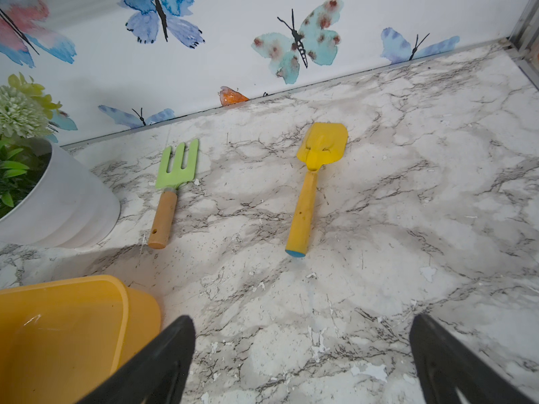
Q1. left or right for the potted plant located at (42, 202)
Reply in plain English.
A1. Looks like left.

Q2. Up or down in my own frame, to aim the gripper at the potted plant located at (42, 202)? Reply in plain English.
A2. Move the gripper down.

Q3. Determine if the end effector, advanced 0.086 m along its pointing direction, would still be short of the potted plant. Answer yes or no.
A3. Yes

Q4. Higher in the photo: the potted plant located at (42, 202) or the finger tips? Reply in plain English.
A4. The potted plant located at (42, 202) is higher in the photo.

